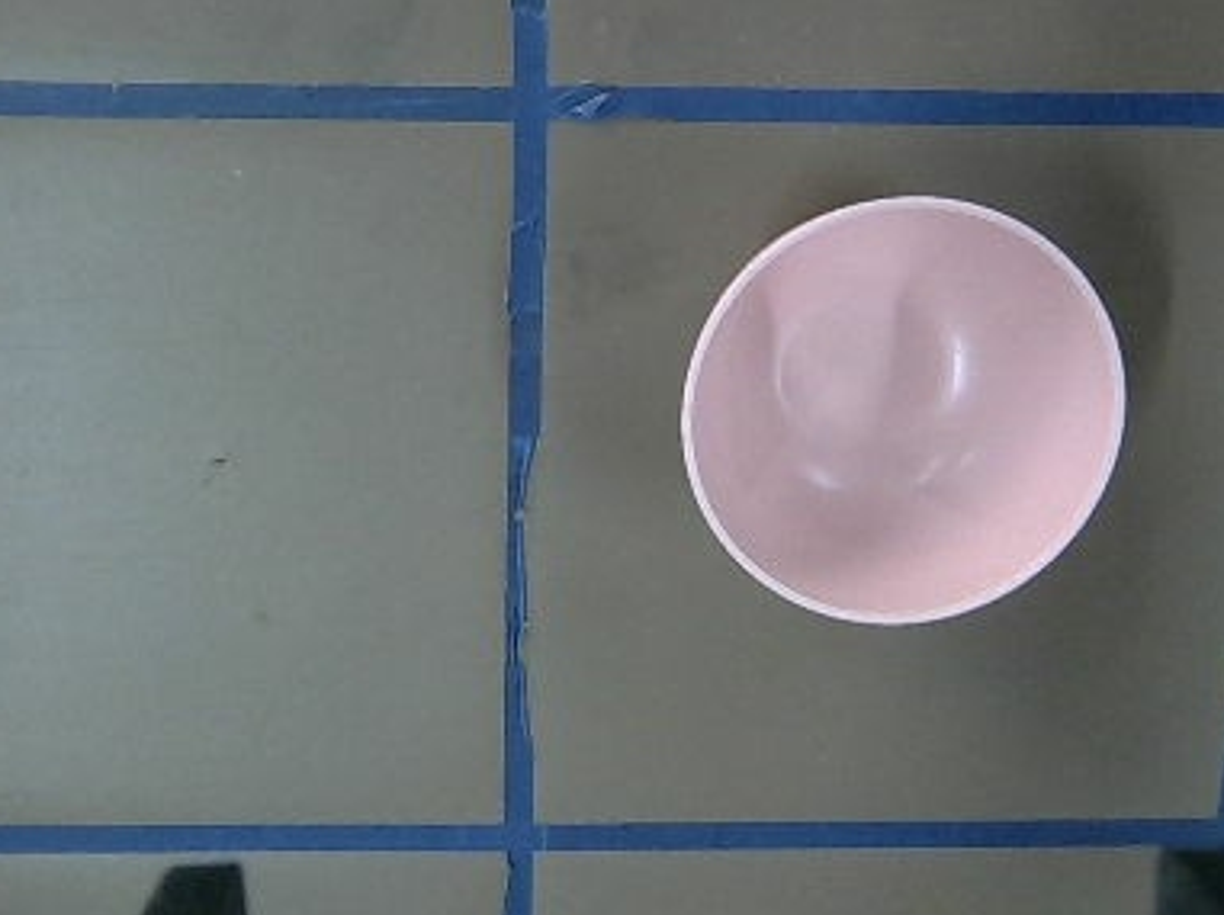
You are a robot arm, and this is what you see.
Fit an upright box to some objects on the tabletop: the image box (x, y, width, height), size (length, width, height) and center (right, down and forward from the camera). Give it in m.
1. pink bowl: [681, 196, 443, 427]; [0.120, 0.110, 0.051]; [0.082, -0.015, 0.437] m

